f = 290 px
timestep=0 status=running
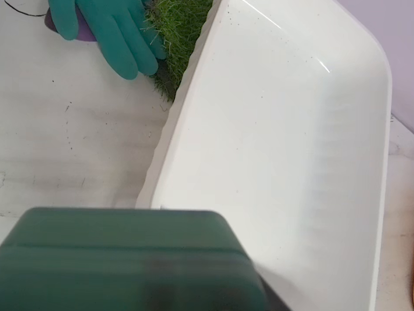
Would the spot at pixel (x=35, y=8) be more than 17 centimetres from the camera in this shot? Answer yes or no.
Yes.

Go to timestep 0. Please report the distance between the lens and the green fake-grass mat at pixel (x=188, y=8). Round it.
Approximately 36 centimetres.

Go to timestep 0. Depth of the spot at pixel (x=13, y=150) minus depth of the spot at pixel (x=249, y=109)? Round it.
Approximately -15 centimetres.

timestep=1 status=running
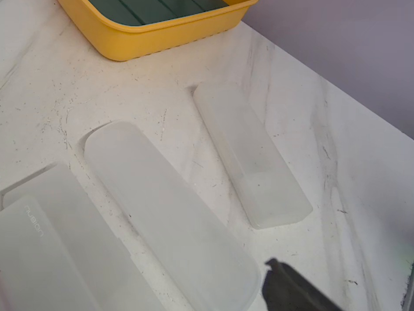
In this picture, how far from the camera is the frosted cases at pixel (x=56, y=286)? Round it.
Approximately 21 centimetres.

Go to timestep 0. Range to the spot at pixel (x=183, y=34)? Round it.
Approximately 35 centimetres.

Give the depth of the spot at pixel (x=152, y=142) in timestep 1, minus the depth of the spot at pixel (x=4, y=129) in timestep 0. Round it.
13 centimetres.

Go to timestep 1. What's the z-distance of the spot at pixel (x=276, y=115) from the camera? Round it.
Approximately 50 centimetres.

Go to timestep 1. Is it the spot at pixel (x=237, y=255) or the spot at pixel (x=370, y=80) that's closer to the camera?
The spot at pixel (x=237, y=255).

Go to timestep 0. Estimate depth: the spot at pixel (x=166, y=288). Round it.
Approximately 7 centimetres.

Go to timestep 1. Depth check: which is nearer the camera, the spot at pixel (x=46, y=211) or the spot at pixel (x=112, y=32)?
The spot at pixel (x=46, y=211).

